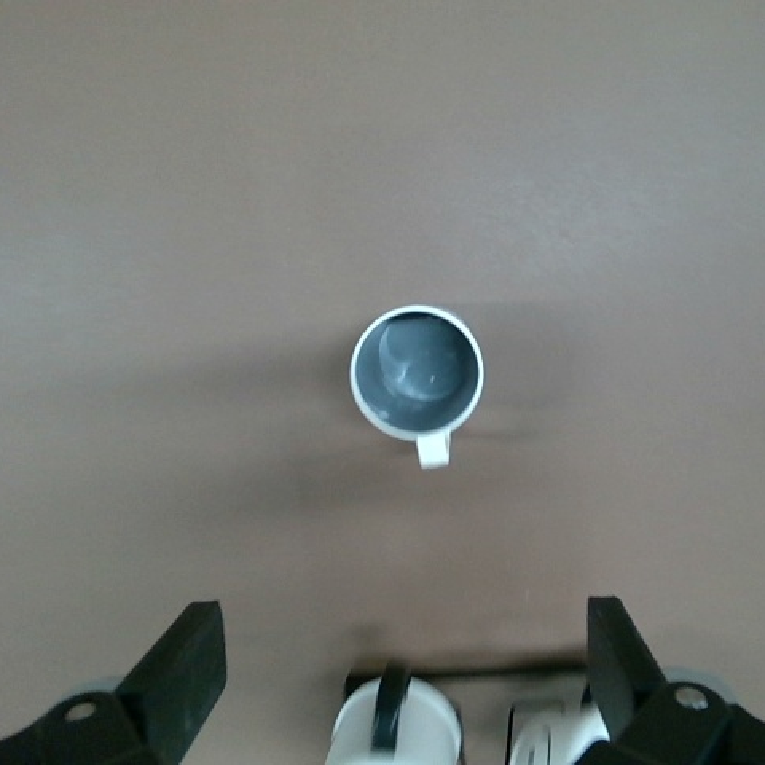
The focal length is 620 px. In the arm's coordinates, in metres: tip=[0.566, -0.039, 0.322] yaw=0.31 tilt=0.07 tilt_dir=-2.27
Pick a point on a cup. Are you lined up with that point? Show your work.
Cup: pixel (416, 359)
Spot straight below the gripper: (448, 419)
Gap right in the image ≈ -0.025 m
Gap up in the image ≈ 0.034 m
Image right, in the arm's axes = (cos(yaw), sin(yaw)) = (cos(0.31), sin(0.31)) = (0.952, 0.305)
Image up, in the arm's axes = (-sin(yaw), cos(yaw)) = (-0.305, 0.952)
Move = gap right × image right + gap up × image up = -0.025 × (0.952, 0.305) + 0.034 × (-0.305, 0.952) = (-0.034, 0.025) m
Goal = tip + move = (0.566, -0.039) + (-0.034, 0.025) = (0.532, -0.014) m
Length of the move = √((-0.034)² + 0.025²) = 0.042 m
Lined up (within 0.02 m)? 0.042 ≥ 0.02, so no
